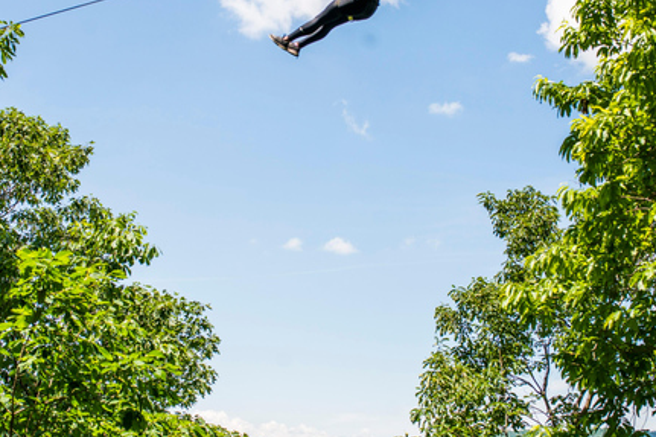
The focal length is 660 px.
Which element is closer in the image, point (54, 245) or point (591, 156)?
point (591, 156)

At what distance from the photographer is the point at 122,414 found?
5.17 meters

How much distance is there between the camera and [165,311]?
12.5m

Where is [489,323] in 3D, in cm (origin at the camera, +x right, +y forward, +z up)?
(310, 1333, -200)

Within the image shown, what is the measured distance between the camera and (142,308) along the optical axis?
462 inches

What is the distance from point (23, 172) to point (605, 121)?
32.4 ft

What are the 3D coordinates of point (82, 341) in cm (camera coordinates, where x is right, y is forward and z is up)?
(-192, 511, -95)

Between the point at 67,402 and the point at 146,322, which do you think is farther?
the point at 146,322

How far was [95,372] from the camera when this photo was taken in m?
5.26

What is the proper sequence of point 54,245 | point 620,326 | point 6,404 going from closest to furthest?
point 6,404
point 620,326
point 54,245

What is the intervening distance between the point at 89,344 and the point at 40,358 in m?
0.39

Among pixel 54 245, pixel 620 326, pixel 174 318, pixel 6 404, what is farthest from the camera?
pixel 174 318

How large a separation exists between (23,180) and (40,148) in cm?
67

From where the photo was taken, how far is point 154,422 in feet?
19.4

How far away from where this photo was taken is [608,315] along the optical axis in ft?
19.9

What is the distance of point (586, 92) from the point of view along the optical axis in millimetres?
6771

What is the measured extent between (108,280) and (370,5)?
464 cm

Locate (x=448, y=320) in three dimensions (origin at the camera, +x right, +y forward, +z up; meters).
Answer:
(2.41, 13.90, -2.04)

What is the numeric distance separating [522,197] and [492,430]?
476cm

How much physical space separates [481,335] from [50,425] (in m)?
9.75

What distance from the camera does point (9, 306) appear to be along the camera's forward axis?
6023 millimetres

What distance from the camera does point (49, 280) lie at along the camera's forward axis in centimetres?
497
